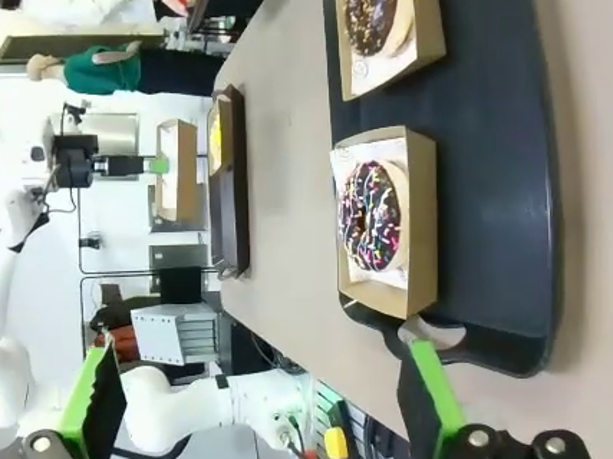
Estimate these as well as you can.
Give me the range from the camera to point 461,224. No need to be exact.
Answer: 37 cm.
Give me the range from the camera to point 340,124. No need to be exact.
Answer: 52 cm.
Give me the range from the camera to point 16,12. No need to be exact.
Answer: 222 cm.
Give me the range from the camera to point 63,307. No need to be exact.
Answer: 403 cm.
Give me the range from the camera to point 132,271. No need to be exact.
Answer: 428 cm.
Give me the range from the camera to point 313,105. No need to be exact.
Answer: 65 cm.
